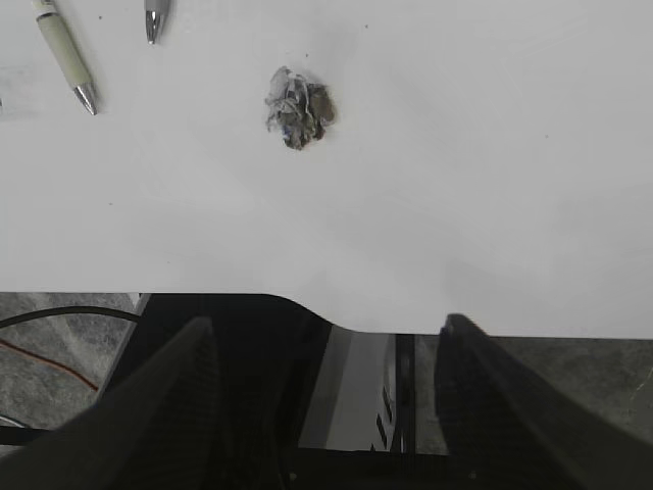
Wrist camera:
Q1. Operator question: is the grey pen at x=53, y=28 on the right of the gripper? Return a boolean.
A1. false

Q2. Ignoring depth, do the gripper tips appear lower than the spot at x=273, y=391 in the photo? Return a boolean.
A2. false

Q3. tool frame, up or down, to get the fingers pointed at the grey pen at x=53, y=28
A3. up

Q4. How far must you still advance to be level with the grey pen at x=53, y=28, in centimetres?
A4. approximately 19 cm

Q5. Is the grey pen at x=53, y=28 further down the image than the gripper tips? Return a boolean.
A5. false

